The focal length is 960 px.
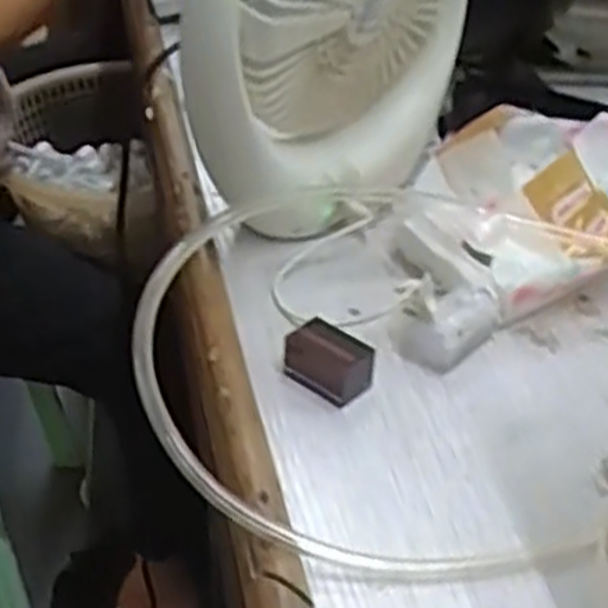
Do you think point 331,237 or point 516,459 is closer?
point 516,459

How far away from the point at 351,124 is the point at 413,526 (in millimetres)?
279

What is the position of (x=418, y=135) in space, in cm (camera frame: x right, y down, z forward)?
(7.2, -10.5, 60.3)

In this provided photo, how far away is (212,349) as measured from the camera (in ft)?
1.511

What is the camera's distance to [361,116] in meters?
0.580

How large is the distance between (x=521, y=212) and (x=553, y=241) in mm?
26

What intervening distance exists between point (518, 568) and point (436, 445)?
0.073m

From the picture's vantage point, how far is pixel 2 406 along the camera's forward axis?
4.102 feet

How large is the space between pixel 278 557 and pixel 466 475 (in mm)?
97

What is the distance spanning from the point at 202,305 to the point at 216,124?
9.7 cm

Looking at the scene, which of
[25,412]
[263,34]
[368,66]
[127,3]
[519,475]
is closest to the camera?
[519,475]

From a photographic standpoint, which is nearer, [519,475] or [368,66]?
[519,475]

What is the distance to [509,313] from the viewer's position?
48.9 centimetres

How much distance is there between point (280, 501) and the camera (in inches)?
15.34

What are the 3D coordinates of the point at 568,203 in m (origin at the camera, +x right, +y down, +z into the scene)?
(0.143, -0.054, 0.518)

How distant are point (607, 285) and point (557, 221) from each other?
4.8cm

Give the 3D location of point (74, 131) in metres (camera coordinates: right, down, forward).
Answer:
(-0.261, -0.196, 1.108)

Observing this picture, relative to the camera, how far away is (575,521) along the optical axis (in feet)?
1.269

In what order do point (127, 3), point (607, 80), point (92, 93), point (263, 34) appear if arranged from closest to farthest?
1. point (263, 34)
2. point (607, 80)
3. point (127, 3)
4. point (92, 93)

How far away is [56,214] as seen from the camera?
91.6cm

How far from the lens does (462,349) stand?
46.4cm

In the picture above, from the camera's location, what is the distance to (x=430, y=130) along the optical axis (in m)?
0.608

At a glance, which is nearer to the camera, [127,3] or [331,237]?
[331,237]
